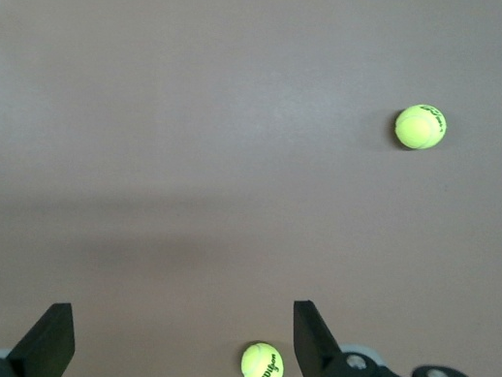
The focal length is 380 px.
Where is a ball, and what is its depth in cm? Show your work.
Location: (421, 125)
Endpoints: (421, 105), (421, 148)
Apparent size = 148 − 105 = 43 px
Physical size ≈ 6.5 cm
Distance = focal length × physical size ÷ apparent size = 380 × 6.5 ÷ 43 = 57.4 cm
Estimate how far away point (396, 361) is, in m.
0.630
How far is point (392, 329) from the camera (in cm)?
62.6
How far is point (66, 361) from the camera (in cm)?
14.4
